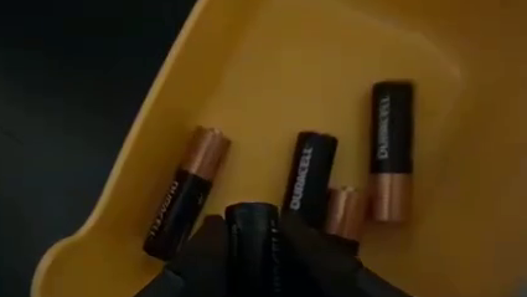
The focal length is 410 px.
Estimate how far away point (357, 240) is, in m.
0.14
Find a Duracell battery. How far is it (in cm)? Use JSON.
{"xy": [208, 144], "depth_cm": 14.2}
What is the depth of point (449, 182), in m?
0.13
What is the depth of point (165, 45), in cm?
16.5
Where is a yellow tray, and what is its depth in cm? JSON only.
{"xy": [330, 14], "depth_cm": 15.2}
